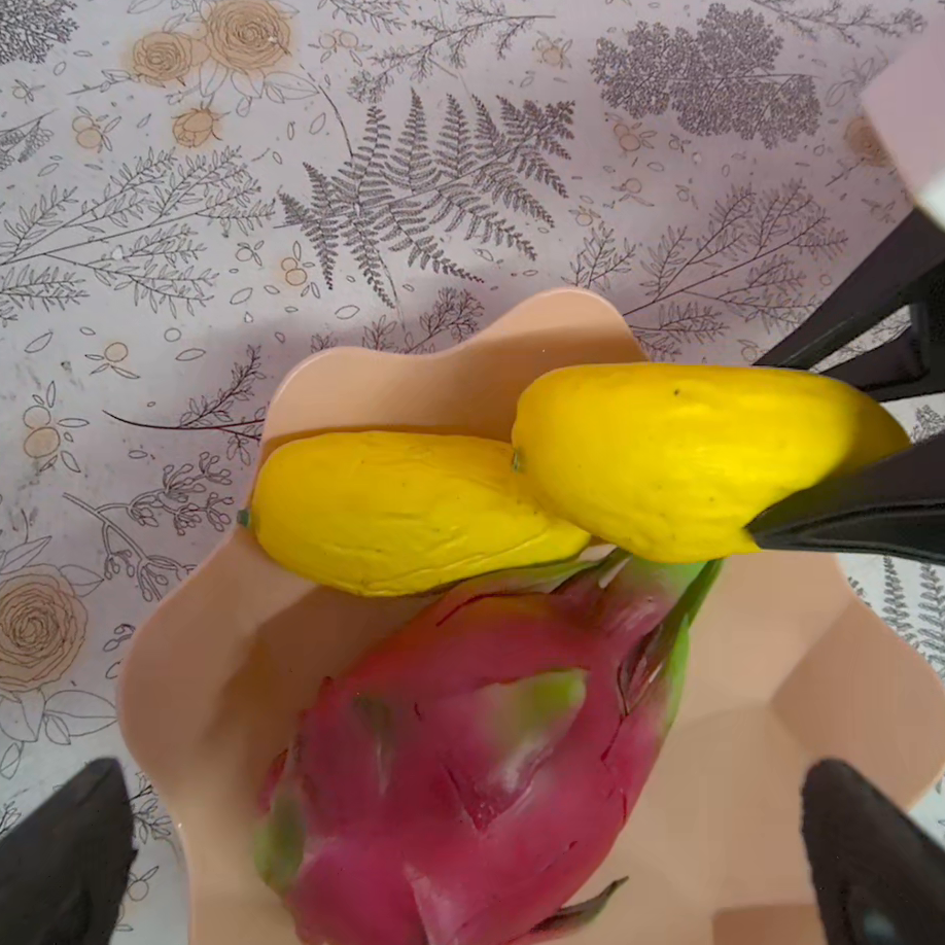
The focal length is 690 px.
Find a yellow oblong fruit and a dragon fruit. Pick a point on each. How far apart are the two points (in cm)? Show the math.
Yellow oblong fruit: at (656, 451), depth ≈ 18.8 cm
Dragon fruit: at (450, 794), depth ≈ 17.0 cm
Offset across the image ≈ 9.5 cm
Depth offset = 18.8 - 17.0 = 1.8 cm
Distance = sqrt(offset across the image^2 + depth offset^2) = sqrt(9.5^2 + 1.8^2) = 9.7 cm
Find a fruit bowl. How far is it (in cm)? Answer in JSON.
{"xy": [806, 683], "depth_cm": 24.8}
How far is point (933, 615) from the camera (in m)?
0.299
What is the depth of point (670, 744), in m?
0.258
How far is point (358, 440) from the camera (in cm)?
21.7
